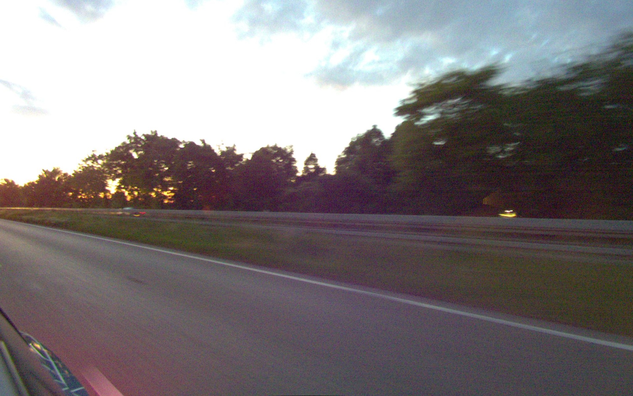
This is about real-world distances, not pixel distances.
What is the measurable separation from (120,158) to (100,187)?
13.6m

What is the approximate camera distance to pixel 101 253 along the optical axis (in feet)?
32.1

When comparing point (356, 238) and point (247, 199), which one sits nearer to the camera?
point (356, 238)

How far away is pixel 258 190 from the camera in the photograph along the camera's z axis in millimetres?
32099

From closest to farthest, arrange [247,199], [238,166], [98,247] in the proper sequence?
1. [98,247]
2. [247,199]
3. [238,166]

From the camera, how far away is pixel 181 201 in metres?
43.3

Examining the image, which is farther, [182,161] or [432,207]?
[182,161]

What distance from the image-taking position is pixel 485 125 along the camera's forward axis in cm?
1978

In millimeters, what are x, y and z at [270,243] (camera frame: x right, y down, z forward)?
(-1186, 1317, 9577)

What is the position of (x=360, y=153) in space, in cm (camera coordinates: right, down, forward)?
(651, -562, 4395)

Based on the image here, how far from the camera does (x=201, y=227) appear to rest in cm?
1366

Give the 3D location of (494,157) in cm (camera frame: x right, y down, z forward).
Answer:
(1123, -236, 2020)

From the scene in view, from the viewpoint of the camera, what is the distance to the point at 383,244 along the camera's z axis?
7.49m

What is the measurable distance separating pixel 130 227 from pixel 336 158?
33162 millimetres

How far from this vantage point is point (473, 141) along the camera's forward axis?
20.8 meters

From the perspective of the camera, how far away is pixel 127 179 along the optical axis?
4472 centimetres

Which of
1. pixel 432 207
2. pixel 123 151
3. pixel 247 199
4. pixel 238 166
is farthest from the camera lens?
pixel 123 151

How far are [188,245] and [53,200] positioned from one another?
9031 cm

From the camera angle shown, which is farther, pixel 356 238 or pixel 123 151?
pixel 123 151

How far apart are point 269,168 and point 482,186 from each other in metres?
19.3

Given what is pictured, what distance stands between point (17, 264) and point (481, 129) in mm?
20296

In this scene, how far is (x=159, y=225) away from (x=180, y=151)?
25.8 meters

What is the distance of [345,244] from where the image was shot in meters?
8.53
